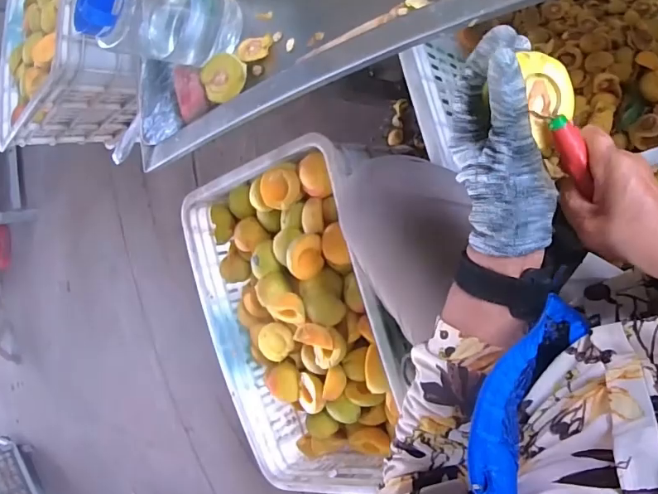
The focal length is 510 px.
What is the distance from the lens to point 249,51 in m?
0.55

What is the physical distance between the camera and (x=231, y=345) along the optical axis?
87.7 cm

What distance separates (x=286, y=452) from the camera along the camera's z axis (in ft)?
2.92

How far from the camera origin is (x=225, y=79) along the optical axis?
21.85 inches

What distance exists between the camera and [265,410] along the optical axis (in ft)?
2.92

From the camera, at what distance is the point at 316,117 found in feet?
3.16

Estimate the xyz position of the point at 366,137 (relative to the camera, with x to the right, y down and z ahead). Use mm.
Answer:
(65, -199, 923)

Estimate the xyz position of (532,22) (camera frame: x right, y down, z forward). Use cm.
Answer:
(29.2, -34.8, 67.9)

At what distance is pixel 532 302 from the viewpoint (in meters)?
0.31

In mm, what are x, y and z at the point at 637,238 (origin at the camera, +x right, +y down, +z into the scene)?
(185, -4, 267)

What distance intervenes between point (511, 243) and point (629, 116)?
344 mm

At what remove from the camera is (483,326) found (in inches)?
12.53

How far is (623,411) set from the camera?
0.765ft
